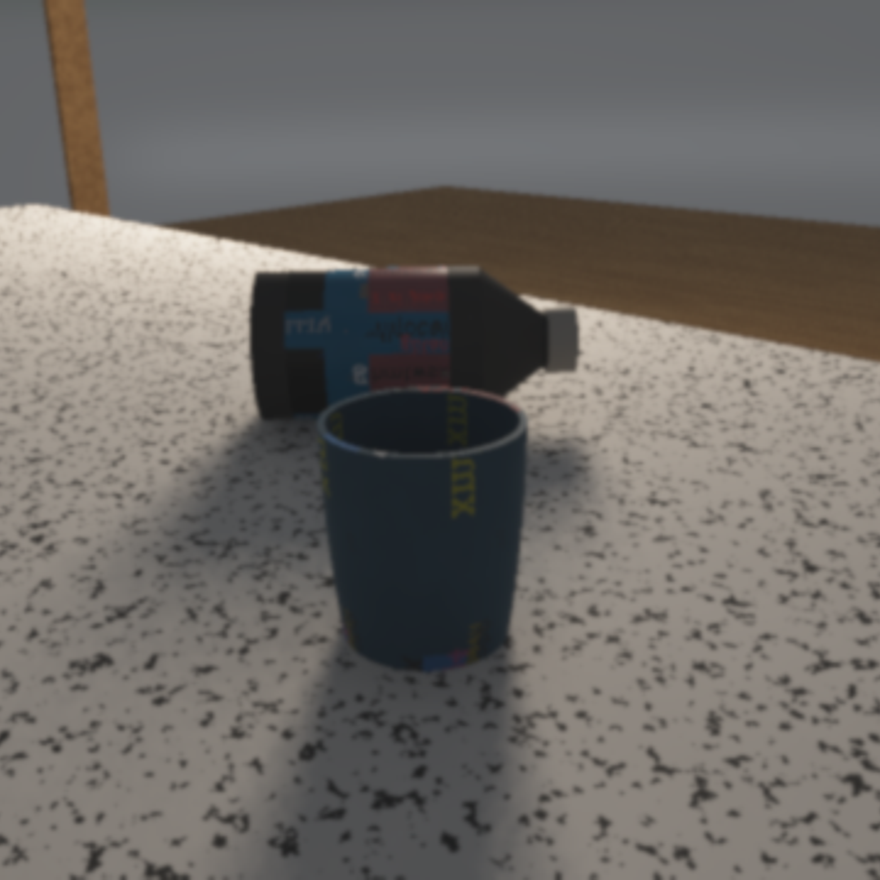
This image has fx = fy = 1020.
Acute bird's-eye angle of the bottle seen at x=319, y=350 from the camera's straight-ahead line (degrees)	89
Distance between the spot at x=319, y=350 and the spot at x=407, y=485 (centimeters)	18.7
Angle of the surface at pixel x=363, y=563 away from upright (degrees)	4
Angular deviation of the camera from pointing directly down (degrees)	70
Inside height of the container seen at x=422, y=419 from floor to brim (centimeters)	6.0
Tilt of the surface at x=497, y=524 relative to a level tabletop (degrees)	87
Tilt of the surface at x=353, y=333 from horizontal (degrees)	67
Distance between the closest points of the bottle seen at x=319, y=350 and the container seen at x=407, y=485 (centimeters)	12.7
